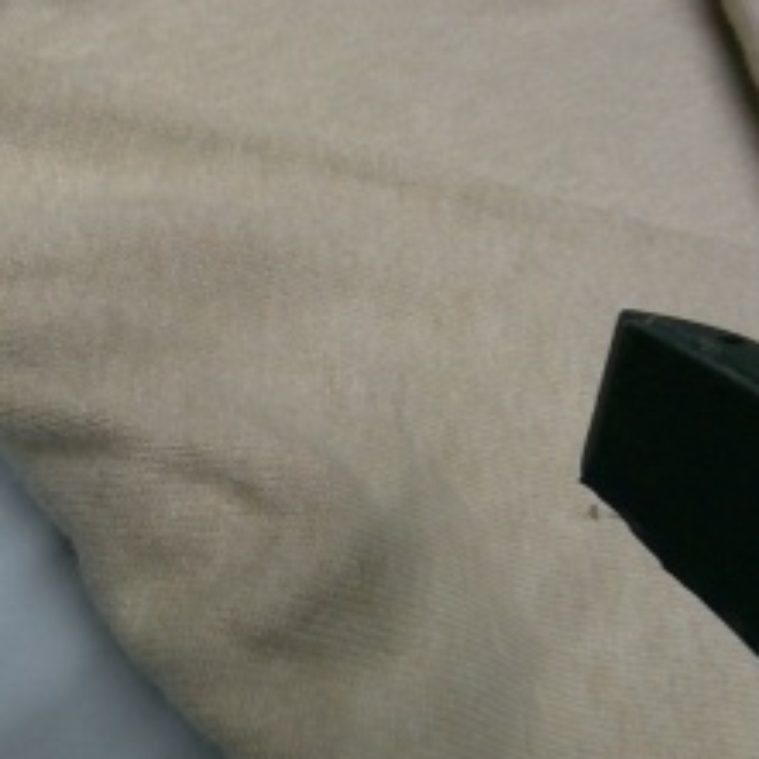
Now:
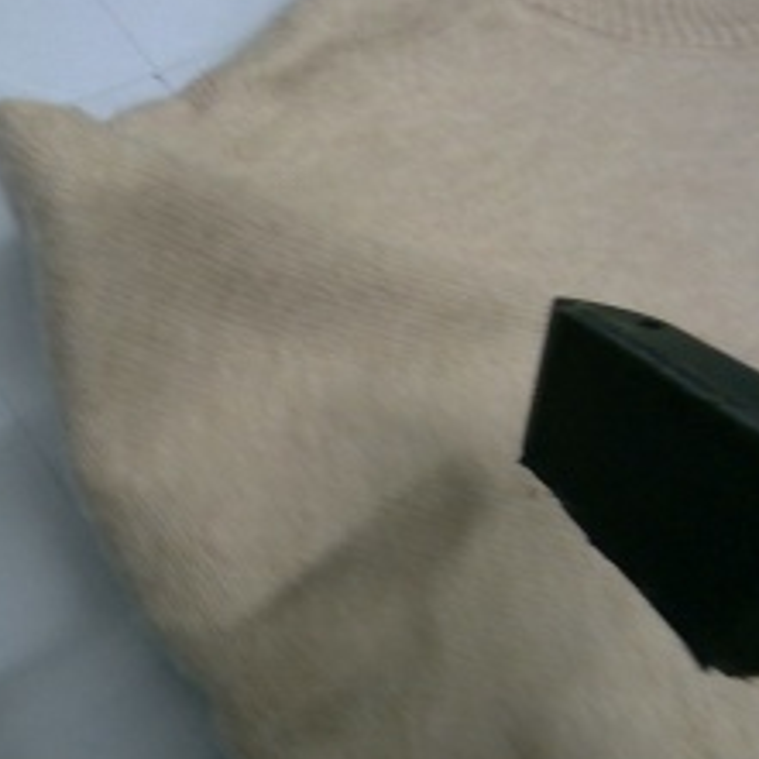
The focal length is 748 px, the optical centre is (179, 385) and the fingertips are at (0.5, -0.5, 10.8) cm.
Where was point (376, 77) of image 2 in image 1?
out of view
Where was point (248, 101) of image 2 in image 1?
[30, 6]
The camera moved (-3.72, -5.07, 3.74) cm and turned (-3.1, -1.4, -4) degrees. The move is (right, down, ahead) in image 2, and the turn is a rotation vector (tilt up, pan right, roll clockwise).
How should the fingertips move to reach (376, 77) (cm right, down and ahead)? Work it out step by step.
Match in image 1: out of view, so can't triangulate
Depth by eye ≈ 15.3 cm
Right of the camera = (x - centre x) × depth / focal length = (376 - 179) × 15.3 / 748 = 4.0 cm
Down from the camera = (y - centre y) × depth / focal length = (77 - 385) × 15.3 / 748 = -6.3 cm
From the fingertips = (right, down, depth) - fingertips = (4.0, -6.3, 15.3) - (0.5, -0.5, 10.8) = (3.5, -5.8, 4.5) cm
Is that point where the fingertips would close? no
